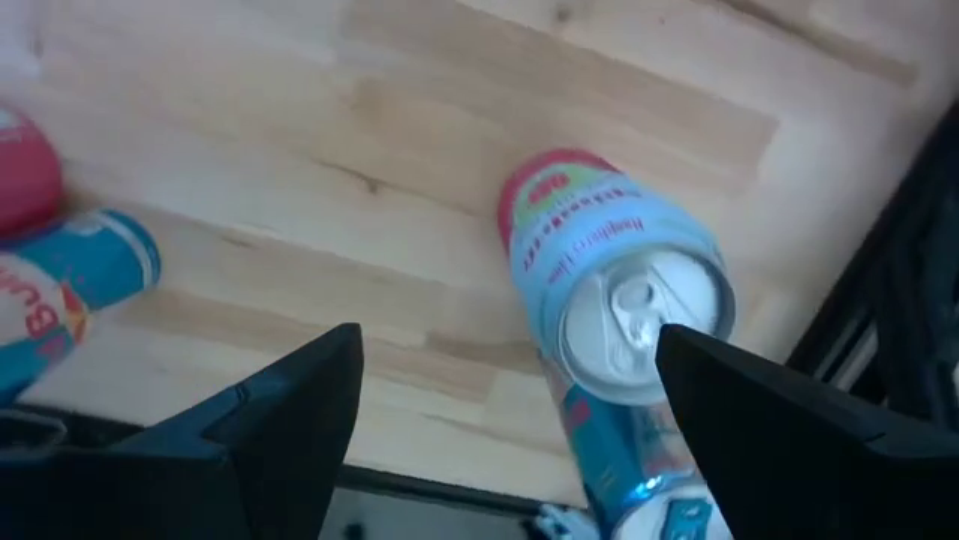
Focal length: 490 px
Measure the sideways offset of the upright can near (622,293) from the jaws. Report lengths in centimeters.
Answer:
right 3.2 centimeters
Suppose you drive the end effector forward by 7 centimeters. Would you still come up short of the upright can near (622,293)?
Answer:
no
